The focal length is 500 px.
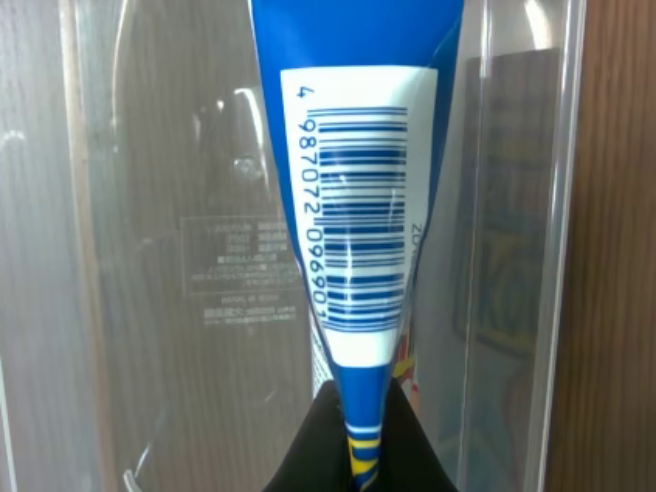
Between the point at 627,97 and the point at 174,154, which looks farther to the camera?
the point at 627,97

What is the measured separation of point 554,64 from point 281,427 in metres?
0.191

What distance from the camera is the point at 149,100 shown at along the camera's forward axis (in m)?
0.179

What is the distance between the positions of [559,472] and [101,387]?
8.48 inches

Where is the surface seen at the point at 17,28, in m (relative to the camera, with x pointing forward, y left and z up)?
(0.168, 0.101, 0.071)

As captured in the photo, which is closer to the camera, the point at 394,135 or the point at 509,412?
the point at 394,135

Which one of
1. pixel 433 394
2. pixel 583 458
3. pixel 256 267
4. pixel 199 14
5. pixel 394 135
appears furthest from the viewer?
pixel 583 458

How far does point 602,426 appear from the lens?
0.804ft

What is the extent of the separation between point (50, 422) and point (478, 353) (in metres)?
0.175

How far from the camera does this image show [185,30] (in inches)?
6.96

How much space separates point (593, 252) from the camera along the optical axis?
22.4 centimetres

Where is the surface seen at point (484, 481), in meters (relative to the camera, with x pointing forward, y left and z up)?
(0.238, -0.075, -0.113)

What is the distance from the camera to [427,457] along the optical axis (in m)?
0.065

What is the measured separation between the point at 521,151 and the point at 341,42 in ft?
0.545

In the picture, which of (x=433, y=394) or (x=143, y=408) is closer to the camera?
(x=143, y=408)

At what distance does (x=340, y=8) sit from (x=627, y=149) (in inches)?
8.04

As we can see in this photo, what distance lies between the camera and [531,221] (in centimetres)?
21.6

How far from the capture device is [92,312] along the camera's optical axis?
0.626 feet

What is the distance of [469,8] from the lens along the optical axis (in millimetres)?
193

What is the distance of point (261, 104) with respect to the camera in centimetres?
18.7

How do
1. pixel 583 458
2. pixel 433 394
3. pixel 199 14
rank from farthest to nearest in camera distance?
pixel 583 458 → pixel 433 394 → pixel 199 14

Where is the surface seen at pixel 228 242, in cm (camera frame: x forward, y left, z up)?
(19.4, 3.7, 0.1)
